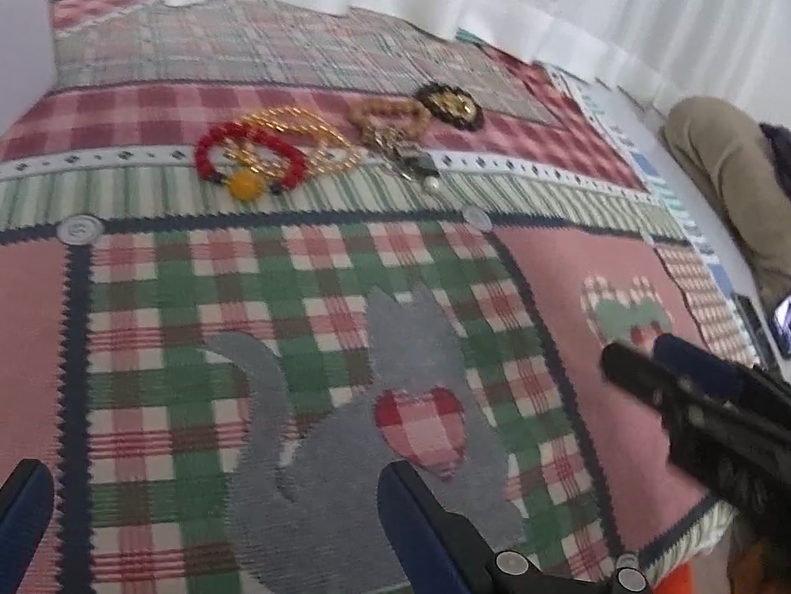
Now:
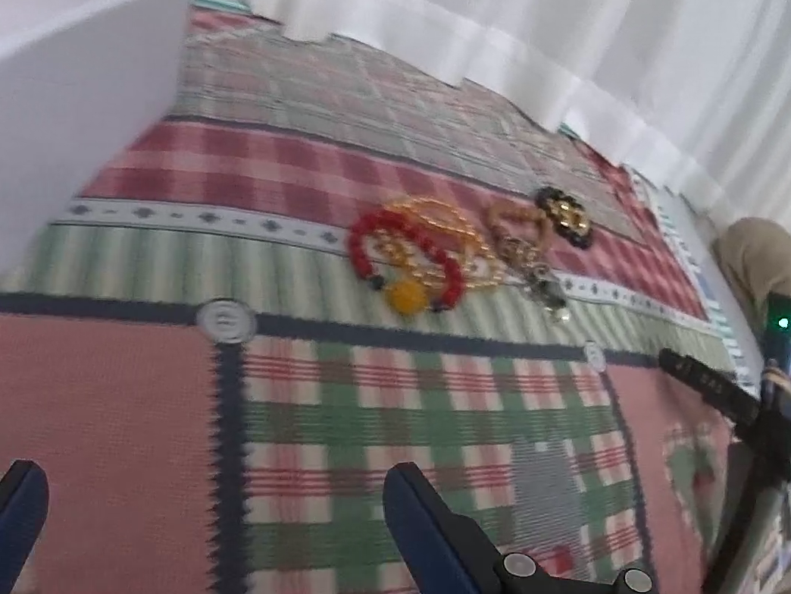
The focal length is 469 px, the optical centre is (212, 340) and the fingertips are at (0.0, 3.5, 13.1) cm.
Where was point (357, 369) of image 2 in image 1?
[193, 248]
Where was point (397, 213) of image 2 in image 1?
[243, 124]
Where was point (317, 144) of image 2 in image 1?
[179, 86]
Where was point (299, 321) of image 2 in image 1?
[144, 219]
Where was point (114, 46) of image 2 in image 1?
out of view
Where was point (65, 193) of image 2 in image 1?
out of view
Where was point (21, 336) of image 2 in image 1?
out of view
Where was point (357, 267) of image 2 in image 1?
[201, 171]
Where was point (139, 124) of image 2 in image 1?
[25, 103]
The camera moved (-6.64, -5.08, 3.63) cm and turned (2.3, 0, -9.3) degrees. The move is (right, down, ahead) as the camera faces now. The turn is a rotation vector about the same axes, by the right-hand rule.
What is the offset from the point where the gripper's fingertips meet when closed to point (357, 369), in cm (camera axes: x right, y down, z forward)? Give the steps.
Match in image 1: (193, 248)
Lens distortion: small
With the camera's turn undone = (193, 248) rotated by (-2.3, 0, 9.3) degrees = (207, 265)
Parallax in x = 207 − 357 = -150 px
Pixels from centre = 207 − 212 = -5 px
Depth = (focal length × move right − pixels from centre × move ahead) ÷ parallax = (469 × (-6.64) − (-5) × 3.63) ÷ (-150) = (-3114.16 − (-18.15)) ÷ (-150) = -3096.01 ÷ (-150) = 20.6 cm
Right of the camera ≈ 6.6 cm
Down from the camera ≈ 1.3 cm
From the fingertips = (right, down, depth) − fingertips = (6.6, 1.3, 20.6) − (0.0, 3.5, 13.1) = (6.6, -2.2, 7.5) cm
Is that point where the fingertips would close? no
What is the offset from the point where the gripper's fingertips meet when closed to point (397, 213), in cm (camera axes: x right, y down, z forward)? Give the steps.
Match in image 1: (243, 124)
Lens distortion: too large to triangulate
Estimated depth ≈ 25.3 cm
Right of the camera ≈ 10.9 cm
Down from the camera ≈ -7.5 cm
From the fingertips = (right, down, depth) − fingertips = (10.9, -7.5, 25.3) − (0.0, 3.5, 13.1) = (10.9, -11.0, 12.2) cm
Is that point where the fingertips would close? no
